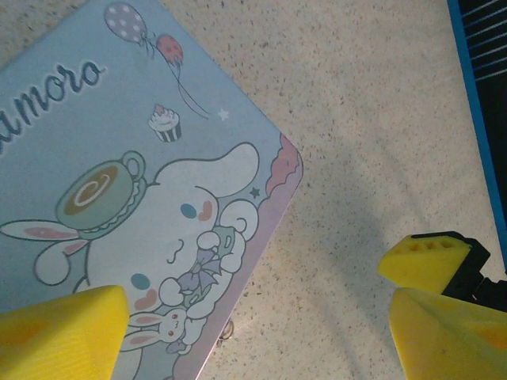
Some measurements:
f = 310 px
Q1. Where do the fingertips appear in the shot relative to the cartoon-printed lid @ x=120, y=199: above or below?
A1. below

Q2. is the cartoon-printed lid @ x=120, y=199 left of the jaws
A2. yes

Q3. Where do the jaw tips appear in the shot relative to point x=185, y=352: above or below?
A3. above

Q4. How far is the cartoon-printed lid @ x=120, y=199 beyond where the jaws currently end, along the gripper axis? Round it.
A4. around 4 cm

